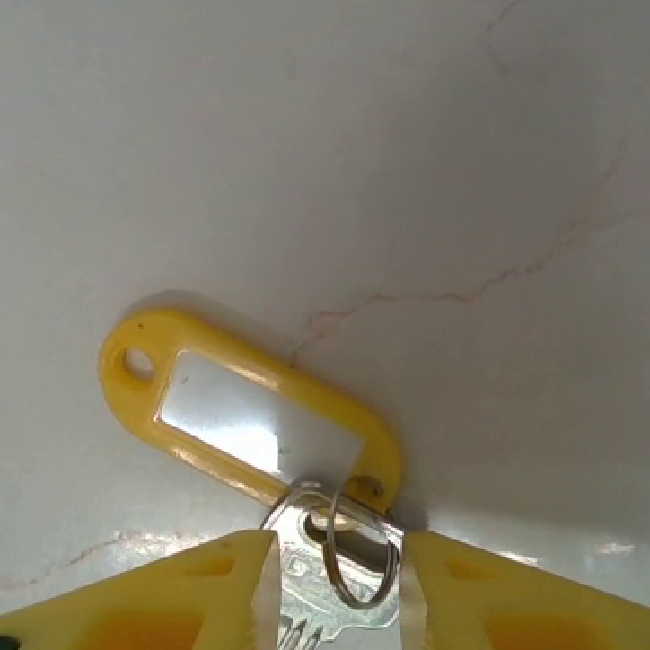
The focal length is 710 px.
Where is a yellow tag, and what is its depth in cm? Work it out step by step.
Location: (216, 403)
Endpoints: (102, 346), (396, 493)
Apparent size = sqrt((396 - 102)^2 + (493 - 346)^2) = 329 px
Physical size ≈ 5.0 cm
Depth = focal length * physical size / apparent size = 710 * 5.0 / 329 = 10.8 cm
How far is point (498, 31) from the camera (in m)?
0.090
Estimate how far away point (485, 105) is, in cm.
9.2
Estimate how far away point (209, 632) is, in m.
0.066
